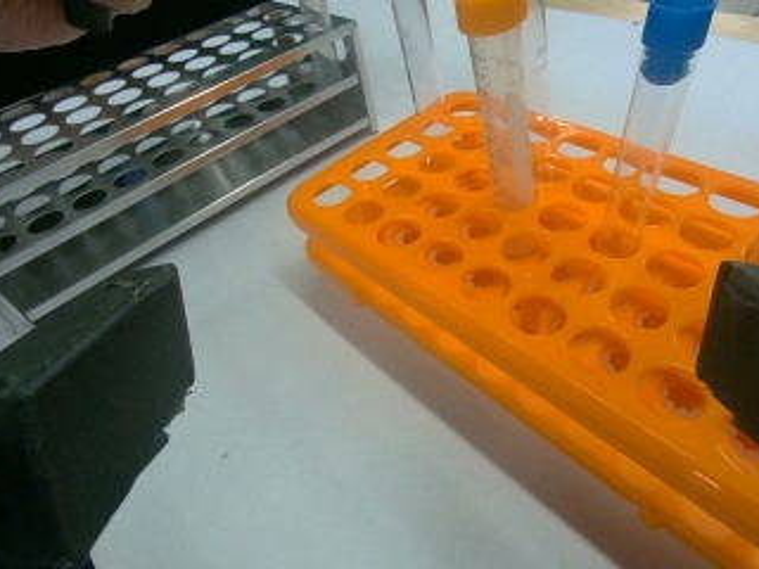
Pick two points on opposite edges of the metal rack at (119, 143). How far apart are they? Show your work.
Physical span ~ 10.8 cm
Edge pixels: (108, 72), (182, 233)
Span in pixels = sqrt((182 - 108)**2 + (233 - 72)**2) = 177 px
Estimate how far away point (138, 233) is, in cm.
28.4
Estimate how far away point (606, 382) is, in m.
0.15
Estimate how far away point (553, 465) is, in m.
0.18
